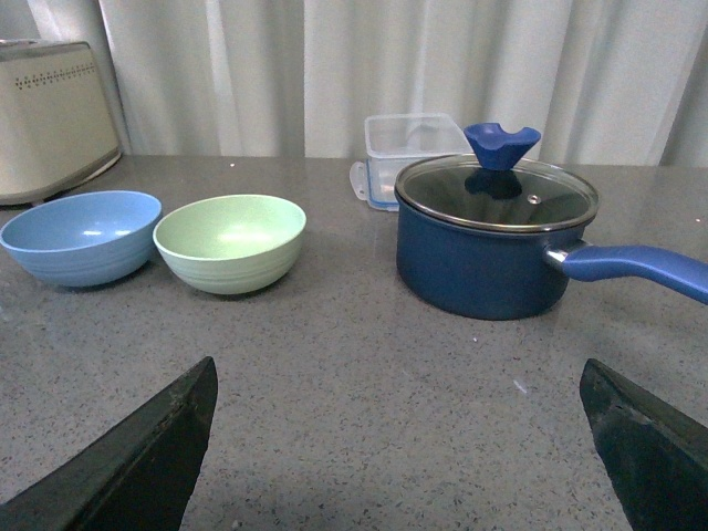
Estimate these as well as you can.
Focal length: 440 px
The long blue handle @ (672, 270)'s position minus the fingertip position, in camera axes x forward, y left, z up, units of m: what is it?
(0.152, -0.176, 0.023)
